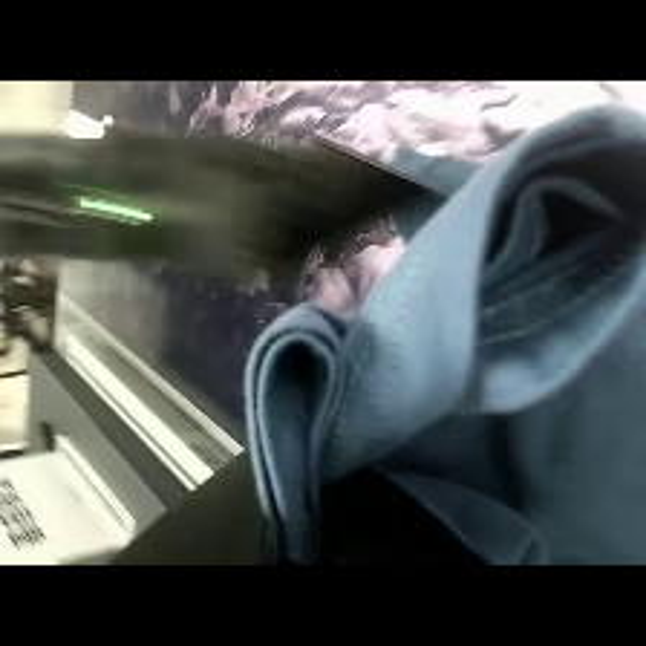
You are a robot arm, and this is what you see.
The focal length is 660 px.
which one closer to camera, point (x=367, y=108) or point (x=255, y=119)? point (x=367, y=108)
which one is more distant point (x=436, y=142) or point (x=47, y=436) point (x=47, y=436)
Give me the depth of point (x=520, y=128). approx. 37.1 cm
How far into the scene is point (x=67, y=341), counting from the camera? approx. 93.6 cm
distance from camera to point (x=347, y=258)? approx. 48.1 cm
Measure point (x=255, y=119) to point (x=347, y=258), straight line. approx. 16.9 cm
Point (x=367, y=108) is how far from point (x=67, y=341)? approx. 61.6 cm
